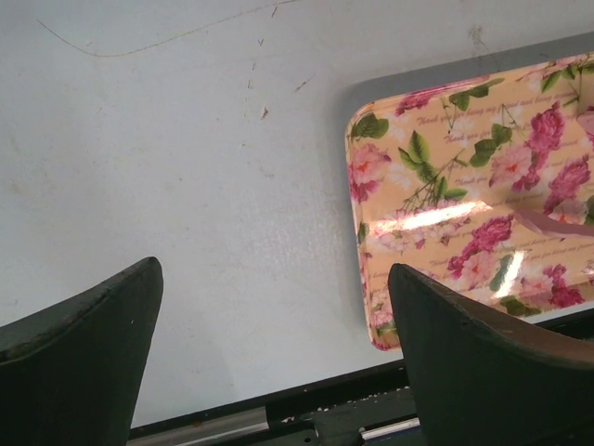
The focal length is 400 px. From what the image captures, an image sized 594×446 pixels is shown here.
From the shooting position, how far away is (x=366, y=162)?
0.292m

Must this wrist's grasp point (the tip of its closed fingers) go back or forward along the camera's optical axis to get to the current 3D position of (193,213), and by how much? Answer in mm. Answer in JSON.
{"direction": "forward", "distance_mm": 138}

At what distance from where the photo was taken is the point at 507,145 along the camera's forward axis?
0.997 feet

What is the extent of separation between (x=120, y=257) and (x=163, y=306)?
5.2cm

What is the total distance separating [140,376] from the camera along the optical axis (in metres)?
0.125

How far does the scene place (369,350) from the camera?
365mm

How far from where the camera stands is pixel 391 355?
37.3 centimetres

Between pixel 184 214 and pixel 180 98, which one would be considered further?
pixel 184 214

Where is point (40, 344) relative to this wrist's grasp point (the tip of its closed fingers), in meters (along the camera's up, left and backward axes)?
(-0.005, 0.039, 0.077)

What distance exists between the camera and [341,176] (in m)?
0.295

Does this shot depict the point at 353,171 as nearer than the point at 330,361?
Yes

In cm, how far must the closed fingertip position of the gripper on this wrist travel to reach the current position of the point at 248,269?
16.7

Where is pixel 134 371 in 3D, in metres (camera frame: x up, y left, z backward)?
(-0.045, 0.050, -0.119)

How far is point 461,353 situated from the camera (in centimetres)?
9.3

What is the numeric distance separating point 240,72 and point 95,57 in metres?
0.090

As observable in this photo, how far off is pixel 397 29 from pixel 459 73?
5.6 centimetres

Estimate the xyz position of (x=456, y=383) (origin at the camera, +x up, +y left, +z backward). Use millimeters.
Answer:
(-38, -38, -96)

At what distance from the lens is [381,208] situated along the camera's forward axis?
0.308 m

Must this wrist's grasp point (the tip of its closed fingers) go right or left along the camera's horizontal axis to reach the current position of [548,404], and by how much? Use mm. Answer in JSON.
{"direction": "right", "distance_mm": 49}

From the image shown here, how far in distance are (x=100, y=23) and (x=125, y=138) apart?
69 millimetres

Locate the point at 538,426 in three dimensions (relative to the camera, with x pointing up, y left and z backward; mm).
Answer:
(-34, -40, -67)

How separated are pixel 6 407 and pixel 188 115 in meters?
0.225

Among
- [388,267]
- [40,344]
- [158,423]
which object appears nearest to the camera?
[40,344]

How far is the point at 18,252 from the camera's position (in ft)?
0.903

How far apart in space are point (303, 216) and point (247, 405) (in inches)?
7.60

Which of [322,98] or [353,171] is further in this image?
[353,171]

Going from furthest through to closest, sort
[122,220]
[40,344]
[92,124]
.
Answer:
[122,220], [92,124], [40,344]
